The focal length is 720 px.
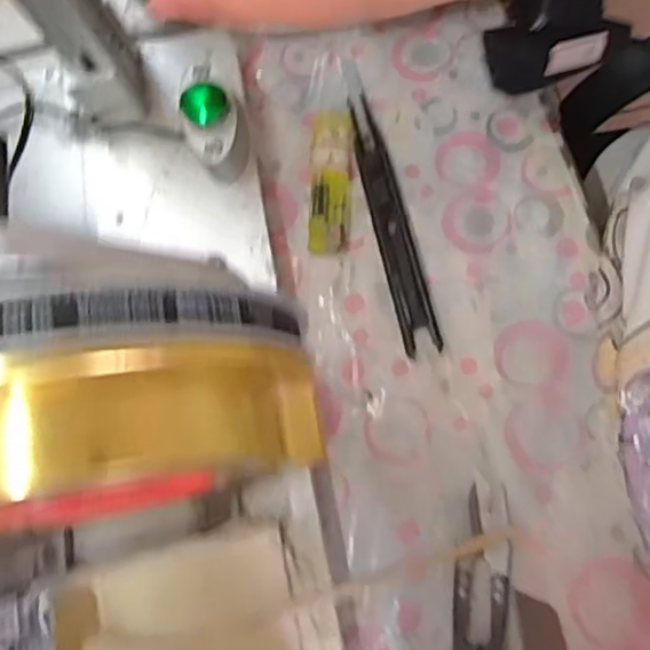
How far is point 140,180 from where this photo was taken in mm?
366

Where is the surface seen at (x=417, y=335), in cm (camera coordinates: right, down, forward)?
(4.5, 0.4, 34.8)

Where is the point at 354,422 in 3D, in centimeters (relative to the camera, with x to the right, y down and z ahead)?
(1.5, 4.3, 34.5)

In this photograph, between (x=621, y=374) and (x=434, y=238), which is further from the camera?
(x=434, y=238)

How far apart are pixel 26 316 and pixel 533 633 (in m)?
0.251

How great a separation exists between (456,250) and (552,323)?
5.9cm

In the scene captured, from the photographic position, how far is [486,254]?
0.355m

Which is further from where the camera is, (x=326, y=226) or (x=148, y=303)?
(x=326, y=226)

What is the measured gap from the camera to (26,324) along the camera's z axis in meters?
0.154

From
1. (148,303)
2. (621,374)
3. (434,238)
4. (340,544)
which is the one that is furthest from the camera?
(434,238)

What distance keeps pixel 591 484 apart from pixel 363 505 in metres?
0.102

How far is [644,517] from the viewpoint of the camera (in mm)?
285

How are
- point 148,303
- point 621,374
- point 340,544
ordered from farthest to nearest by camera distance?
point 340,544, point 621,374, point 148,303

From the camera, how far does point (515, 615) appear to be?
1.034ft

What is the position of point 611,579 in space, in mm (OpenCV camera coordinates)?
(123, 106, 314)

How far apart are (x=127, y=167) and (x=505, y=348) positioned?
0.209 metres

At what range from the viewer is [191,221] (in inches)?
14.14

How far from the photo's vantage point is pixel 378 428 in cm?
34.2

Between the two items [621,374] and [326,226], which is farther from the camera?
[326,226]

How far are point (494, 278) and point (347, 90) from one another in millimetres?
133

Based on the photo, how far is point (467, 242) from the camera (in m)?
0.358

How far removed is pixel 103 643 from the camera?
0.298 m

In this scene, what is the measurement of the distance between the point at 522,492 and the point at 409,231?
13.6cm
